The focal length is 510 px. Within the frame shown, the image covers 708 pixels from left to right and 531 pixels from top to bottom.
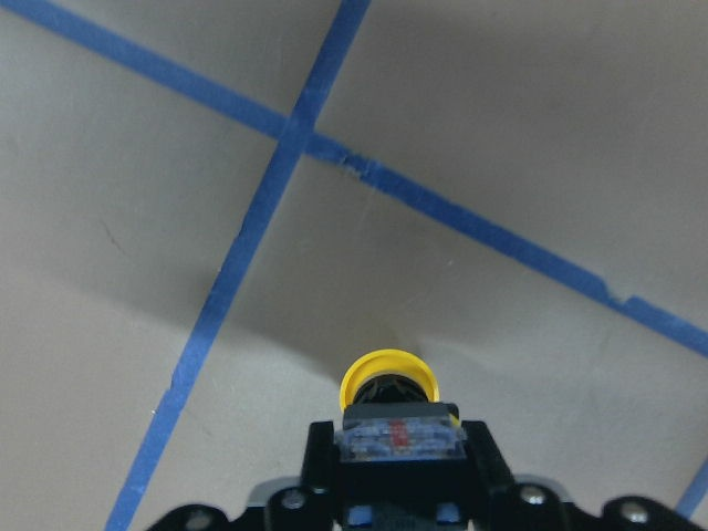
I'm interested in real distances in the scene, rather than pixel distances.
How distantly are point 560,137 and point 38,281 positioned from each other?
226mm

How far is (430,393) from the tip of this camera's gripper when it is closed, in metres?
0.040

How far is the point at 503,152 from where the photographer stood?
213 mm

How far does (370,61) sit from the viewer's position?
0.674 feet

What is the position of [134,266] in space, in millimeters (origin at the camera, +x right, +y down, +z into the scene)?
(-93, -1, 215)

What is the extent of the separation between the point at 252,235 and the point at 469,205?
0.302 ft

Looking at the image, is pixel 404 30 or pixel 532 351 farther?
pixel 532 351

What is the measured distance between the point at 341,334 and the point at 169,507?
0.367 ft

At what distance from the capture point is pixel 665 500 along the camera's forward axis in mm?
242

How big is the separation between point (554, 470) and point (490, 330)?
2.96 inches

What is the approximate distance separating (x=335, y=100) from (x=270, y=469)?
0.537ft

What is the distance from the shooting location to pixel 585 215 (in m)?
0.219

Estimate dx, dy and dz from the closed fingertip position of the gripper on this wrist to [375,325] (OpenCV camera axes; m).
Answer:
(-0.004, -0.032, 0.063)

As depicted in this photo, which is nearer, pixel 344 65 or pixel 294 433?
pixel 344 65

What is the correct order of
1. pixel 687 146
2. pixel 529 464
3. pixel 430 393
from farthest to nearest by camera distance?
pixel 529 464
pixel 687 146
pixel 430 393

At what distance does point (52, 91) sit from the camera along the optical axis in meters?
0.202

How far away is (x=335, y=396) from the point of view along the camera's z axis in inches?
8.96

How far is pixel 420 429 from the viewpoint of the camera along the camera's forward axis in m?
0.146

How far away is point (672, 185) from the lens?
8.60 inches

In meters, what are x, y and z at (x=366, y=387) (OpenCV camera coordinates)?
(0.003, 0.044, 0.186)

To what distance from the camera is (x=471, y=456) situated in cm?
13.8

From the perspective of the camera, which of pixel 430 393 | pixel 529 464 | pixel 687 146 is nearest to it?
pixel 430 393

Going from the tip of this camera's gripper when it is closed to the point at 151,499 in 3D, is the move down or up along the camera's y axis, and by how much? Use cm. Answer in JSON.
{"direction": "down", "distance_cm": 4.7}

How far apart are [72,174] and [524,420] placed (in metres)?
0.221

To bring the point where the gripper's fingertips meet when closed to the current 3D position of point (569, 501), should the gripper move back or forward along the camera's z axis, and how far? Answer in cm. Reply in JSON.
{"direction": "back", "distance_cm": 4.6}

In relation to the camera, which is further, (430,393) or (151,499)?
(151,499)

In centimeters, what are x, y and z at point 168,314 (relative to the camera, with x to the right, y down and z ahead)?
(-8.0, 2.0, 21.9)
